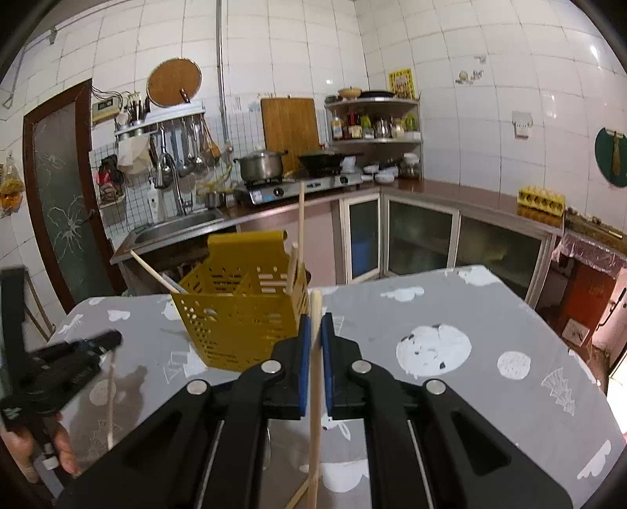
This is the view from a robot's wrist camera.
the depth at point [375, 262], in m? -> 1.645m
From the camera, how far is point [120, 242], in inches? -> 47.3in
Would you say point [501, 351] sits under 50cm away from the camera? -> yep
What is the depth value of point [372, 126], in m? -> 1.681m
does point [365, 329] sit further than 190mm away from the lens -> yep
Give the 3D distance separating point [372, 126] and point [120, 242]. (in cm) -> 202.6cm
